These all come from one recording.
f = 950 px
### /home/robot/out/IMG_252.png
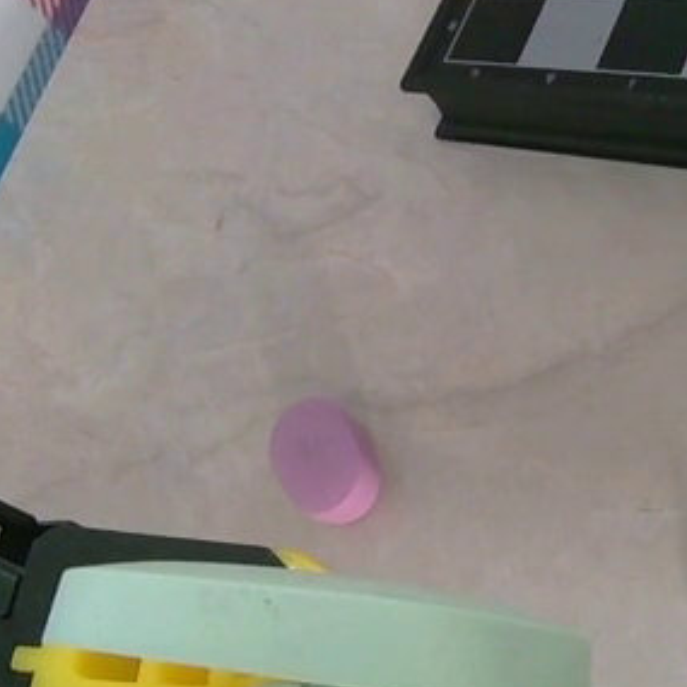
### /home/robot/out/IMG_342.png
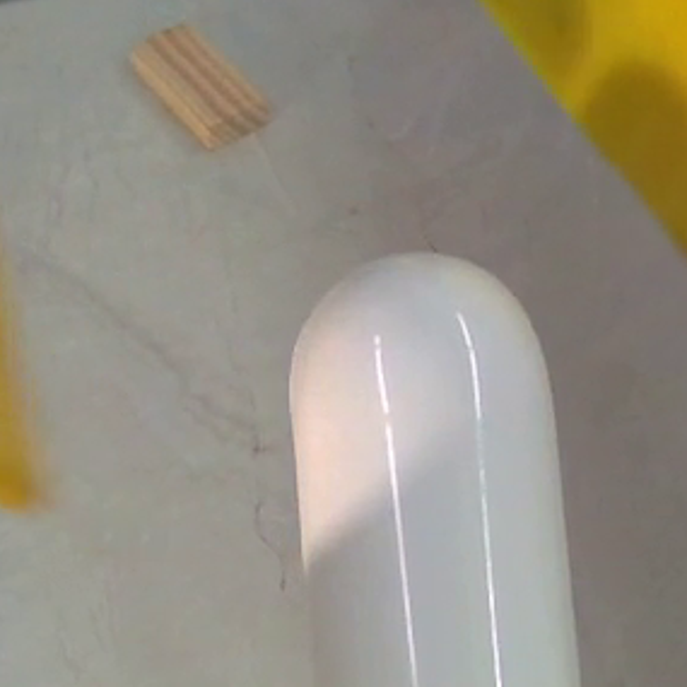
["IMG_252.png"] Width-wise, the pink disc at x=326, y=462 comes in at 4 cm.
